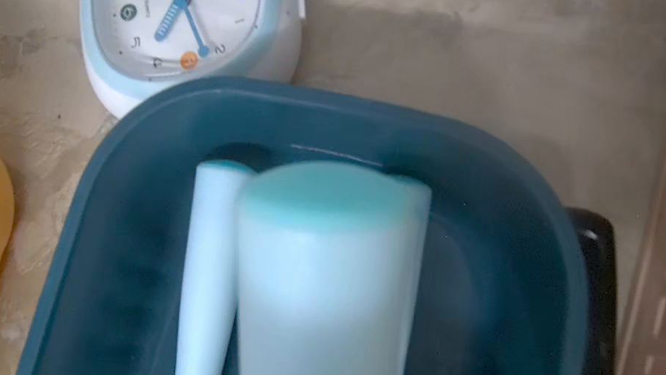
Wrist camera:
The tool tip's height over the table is 12 cm.
